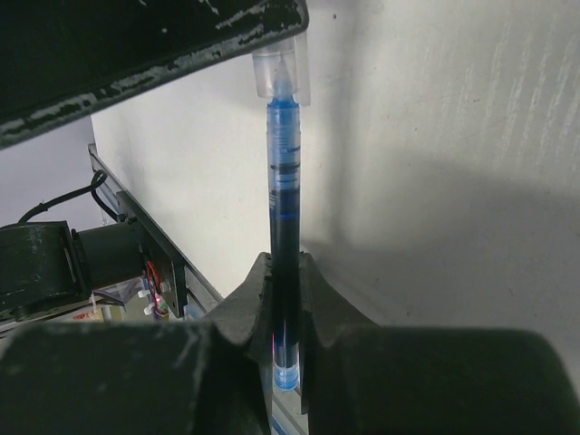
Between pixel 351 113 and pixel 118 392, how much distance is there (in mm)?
105

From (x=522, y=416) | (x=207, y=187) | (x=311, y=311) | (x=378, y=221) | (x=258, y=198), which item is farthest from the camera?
(x=207, y=187)

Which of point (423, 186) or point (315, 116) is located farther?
point (315, 116)

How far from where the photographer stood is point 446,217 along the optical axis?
9.6cm

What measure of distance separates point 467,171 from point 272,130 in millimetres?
53

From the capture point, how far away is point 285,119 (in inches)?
3.86

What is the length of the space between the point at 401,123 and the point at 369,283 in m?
0.06

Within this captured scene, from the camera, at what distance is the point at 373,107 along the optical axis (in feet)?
0.35

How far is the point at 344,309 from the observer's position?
0.287 feet

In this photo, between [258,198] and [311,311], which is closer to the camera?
[311,311]

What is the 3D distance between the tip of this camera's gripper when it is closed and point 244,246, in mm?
57

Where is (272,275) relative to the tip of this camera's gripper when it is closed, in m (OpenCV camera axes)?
(-0.005, 0.001, -0.031)

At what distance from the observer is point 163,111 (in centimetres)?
26.0

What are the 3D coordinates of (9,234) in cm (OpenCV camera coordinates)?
(-24.1, 1.2, 29.9)

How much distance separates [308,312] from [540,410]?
0.06 metres

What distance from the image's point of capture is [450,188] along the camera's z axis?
94 millimetres

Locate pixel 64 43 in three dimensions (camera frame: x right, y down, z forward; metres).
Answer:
(-0.042, -0.033, 0.064)

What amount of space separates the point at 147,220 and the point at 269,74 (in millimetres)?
308

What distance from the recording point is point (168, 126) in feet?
0.85

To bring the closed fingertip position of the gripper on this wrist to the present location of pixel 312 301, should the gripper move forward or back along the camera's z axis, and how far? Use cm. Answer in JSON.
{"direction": "back", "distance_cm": 5.6}

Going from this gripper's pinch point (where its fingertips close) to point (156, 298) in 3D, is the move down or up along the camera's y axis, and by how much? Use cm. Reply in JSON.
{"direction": "down", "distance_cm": 7.5}

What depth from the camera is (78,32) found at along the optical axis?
0.07 metres

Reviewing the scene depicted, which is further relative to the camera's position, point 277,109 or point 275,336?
point 275,336

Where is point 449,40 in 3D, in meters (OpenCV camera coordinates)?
(0.039, -0.044, 0.085)

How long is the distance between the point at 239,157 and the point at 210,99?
41 millimetres

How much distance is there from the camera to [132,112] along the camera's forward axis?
1.073 ft

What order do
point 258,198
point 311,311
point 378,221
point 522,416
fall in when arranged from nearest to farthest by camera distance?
point 522,416 → point 311,311 → point 378,221 → point 258,198
